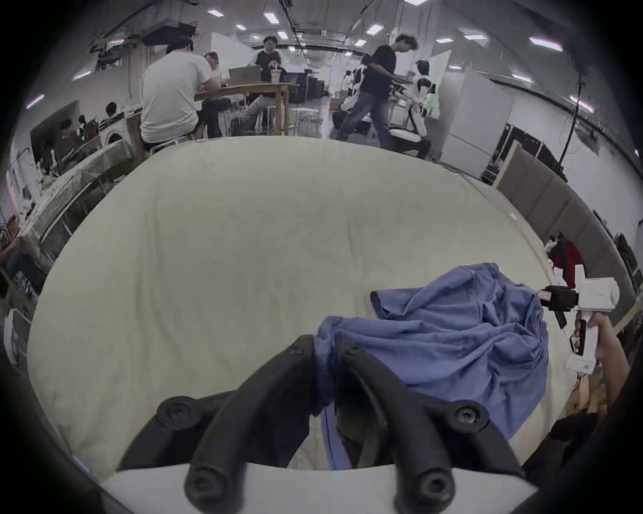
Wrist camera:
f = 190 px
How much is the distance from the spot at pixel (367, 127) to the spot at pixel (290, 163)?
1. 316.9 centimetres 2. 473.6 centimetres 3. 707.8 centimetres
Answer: 1.
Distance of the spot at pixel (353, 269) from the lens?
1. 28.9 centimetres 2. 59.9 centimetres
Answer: 1.
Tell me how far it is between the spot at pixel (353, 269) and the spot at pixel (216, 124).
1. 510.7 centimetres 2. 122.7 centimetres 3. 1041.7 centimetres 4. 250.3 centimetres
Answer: 4.
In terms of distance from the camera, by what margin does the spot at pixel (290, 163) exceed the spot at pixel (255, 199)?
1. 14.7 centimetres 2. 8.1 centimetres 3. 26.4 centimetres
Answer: 1.
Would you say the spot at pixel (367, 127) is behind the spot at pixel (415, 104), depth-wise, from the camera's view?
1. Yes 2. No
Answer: 1.
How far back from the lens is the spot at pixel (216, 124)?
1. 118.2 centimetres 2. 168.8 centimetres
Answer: 2.
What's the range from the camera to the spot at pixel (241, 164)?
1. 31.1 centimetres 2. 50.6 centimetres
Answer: 2.
